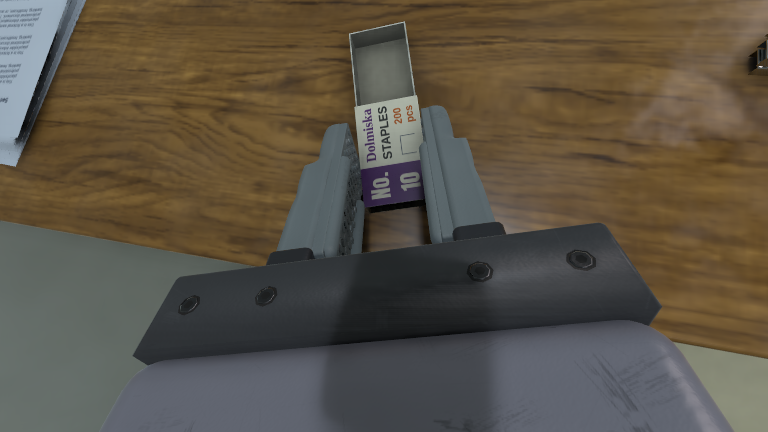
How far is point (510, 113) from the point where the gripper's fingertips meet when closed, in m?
0.062

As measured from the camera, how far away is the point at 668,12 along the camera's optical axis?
0.512 ft

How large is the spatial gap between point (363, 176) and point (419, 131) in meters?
0.033

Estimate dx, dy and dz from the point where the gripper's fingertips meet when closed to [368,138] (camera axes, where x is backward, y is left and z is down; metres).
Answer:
(-0.005, 0.010, -0.003)

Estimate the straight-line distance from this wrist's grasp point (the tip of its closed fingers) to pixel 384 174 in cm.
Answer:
1.5

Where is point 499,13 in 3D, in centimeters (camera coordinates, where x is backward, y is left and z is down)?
(-17.1, -6.0, -10.6)

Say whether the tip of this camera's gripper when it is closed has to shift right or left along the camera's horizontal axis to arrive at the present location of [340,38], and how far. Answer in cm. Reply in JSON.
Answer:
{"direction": "left", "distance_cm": 2.7}

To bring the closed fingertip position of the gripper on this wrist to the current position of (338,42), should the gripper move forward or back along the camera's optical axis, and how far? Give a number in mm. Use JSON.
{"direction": "forward", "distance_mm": 34}

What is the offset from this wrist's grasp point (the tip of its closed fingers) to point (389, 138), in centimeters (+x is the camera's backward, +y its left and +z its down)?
(-0.3, 0.0, -0.3)

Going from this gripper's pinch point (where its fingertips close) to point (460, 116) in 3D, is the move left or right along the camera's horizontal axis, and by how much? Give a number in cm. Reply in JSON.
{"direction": "right", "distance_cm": 3.6}

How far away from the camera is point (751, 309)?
128 millimetres

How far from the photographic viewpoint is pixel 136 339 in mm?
556

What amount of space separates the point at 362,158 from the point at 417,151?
26 mm

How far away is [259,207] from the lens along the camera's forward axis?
0.172 metres

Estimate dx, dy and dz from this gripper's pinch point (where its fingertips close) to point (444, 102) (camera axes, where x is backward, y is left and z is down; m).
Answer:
(-0.016, -0.028, -0.024)

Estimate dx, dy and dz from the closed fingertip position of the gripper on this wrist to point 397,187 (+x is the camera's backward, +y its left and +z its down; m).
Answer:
(0.002, -0.004, 0.021)

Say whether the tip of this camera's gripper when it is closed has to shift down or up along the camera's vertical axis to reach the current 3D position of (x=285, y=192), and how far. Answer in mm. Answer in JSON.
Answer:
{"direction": "down", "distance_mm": 21}

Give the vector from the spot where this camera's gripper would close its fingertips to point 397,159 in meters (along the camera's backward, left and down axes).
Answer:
(-0.001, -0.004, 0.007)

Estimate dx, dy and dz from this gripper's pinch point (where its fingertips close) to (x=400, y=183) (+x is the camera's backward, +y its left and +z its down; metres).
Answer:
(0.002, -0.005, 0.019)

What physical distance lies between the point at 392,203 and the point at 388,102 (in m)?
0.050
